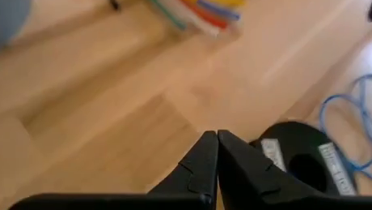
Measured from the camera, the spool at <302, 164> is 16.8 cm away.
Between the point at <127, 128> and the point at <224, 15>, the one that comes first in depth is the point at <127, 128>.
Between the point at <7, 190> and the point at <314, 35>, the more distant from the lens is the point at <314, 35>.
